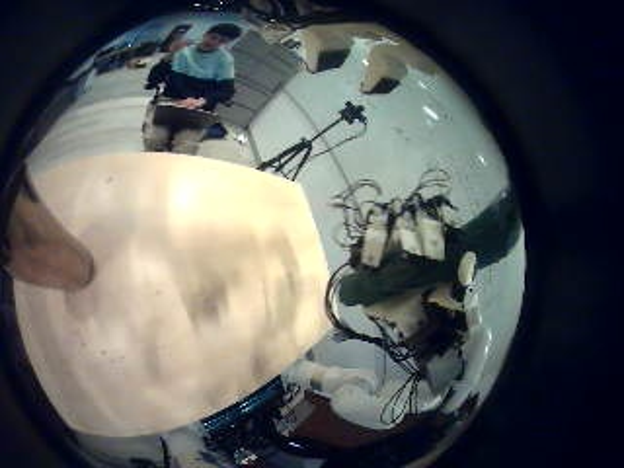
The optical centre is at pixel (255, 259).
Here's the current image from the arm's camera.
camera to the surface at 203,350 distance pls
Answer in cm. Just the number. 30.1
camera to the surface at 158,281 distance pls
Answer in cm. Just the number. 28.3
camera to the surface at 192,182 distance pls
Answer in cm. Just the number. 38.2
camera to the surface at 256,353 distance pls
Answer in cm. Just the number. 37.7
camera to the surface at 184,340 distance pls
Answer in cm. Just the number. 28.2
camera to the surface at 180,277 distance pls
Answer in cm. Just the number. 31.4
